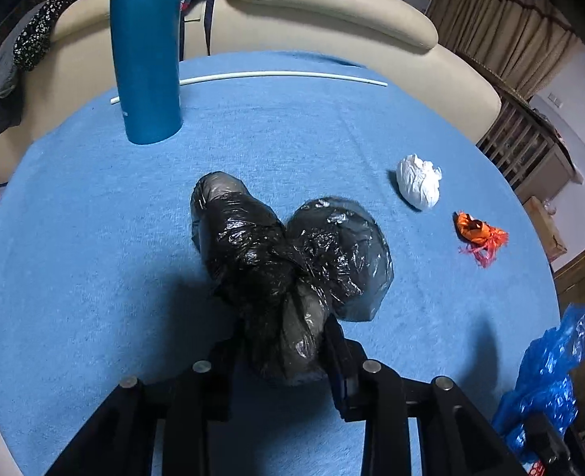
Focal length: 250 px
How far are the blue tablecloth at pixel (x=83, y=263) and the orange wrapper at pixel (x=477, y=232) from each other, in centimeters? 27.7 centimeters
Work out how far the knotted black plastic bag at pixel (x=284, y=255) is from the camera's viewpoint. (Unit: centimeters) 9.4 centimeters
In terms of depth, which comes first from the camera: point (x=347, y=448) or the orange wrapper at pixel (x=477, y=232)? point (x=347, y=448)
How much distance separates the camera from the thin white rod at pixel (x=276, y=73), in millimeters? 275 millimeters
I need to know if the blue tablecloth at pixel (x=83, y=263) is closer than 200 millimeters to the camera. yep
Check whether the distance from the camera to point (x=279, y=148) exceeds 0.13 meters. yep
